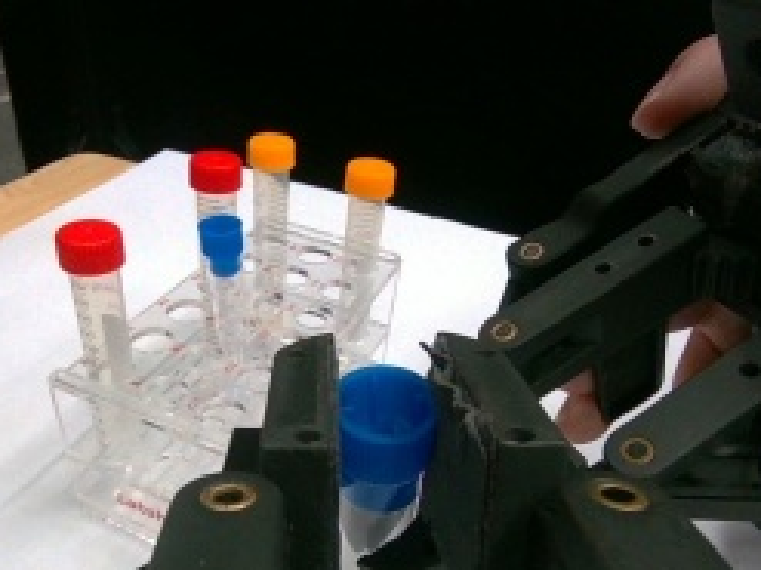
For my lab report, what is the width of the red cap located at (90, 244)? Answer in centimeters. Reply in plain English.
From the image, the width of the red cap located at (90, 244) is estimated at 1.9 centimeters.
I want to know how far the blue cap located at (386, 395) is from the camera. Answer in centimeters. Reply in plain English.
Relative to the camera, the blue cap located at (386, 395) sits at a depth of 10.3 centimeters.
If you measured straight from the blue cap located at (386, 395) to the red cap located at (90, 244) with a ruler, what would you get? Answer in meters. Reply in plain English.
The distance of the blue cap located at (386, 395) from the red cap located at (90, 244) is about 0.140 meters.
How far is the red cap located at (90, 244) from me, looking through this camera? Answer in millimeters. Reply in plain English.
The camera sees the red cap located at (90, 244) at a depth of 208 millimeters.
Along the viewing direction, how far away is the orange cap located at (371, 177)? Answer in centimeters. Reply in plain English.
Relative to the camera, the orange cap located at (371, 177) sits at a depth of 28.4 centimeters.
